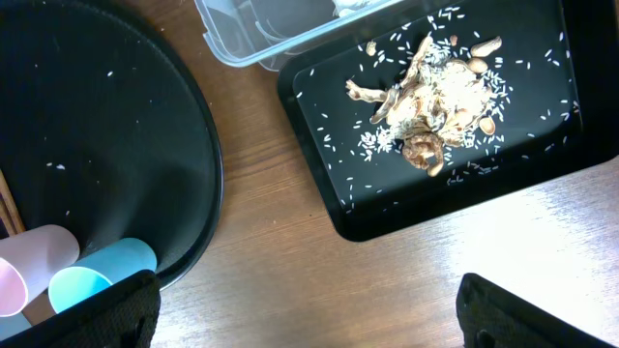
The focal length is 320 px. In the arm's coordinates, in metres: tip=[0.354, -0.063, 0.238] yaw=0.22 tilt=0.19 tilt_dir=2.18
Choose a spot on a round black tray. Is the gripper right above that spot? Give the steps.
Round black tray: at (110, 150)
Spot straight below the gripper: (325, 149)
Error right in the picture ≈ -0.240 m
Error up in the picture ≈ -0.005 m
Picture right, in the arm's axes = (cos(yaw), sin(yaw)) = (cos(0.22), sin(0.22)) = (0.976, 0.218)
Picture up, in the arm's axes = (-sin(yaw), cos(yaw)) = (-0.218, 0.976)
Move = error right * picture right + error up * picture up = -0.240 * (0.976, 0.218) + (-0.005) * (-0.218, 0.976) = (-0.233, -0.057) m
New position = tip + move = (0.354, -0.063) + (-0.233, -0.057) = (0.121, -0.120) m
Distance to move = sqrt((-0.233)^2 + (-0.057)^2) = 0.240 m
Lined up (within 0.02 m)? 0.240 >= 0.02, so no
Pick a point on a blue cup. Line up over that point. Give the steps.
Blue cup: at (128, 257)
Spot straight below the gripper: (325, 149)
Error right in the picture ≈ -0.210 m
Error up in the picture ≈ -0.115 m
Picture right, in the arm's axes = (cos(yaw), sin(yaw)) = (cos(0.22), sin(0.22)) = (0.976, 0.218)
Picture up, in the arm's axes = (-sin(yaw), cos(yaw)) = (-0.218, 0.976)
Move = error right * picture right + error up * picture up = -0.210 * (0.976, 0.218) + (-0.115) * (-0.218, 0.976) = (-0.180, -0.158) m
New position = tip + move = (0.354, -0.063) + (-0.180, -0.158) = (0.174, -0.221) m
Distance to move = sqrt((-0.180)^2 + (-0.158)^2) = 0.240 m
Already lined up (within 0.02 m)? 0.240 >= 0.02, so no
